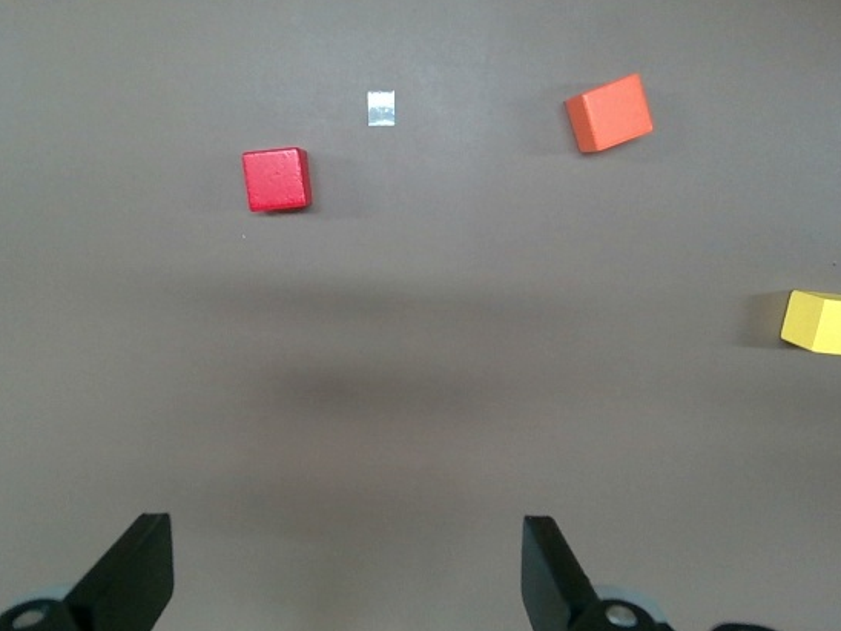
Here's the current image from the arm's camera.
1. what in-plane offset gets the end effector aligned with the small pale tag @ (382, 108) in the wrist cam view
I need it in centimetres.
0.6 cm to the right and 20.4 cm up, then it's aligned.
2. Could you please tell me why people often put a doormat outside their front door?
It lets people wipe dirt and water off their shoes before going inside.
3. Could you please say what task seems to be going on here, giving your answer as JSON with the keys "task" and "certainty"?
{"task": "possibly getting ready to pick up or move a block with an open gripper", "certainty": "low"}
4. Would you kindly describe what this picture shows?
A few brightly coloured blocks and a small shiny square lie on a plain grey surface, with two dark gripper fingers visible at the bottom edge.
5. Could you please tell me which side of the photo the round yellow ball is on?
It's a yellow block, on the right.
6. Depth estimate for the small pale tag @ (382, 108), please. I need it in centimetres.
52.7 cm, roughly.
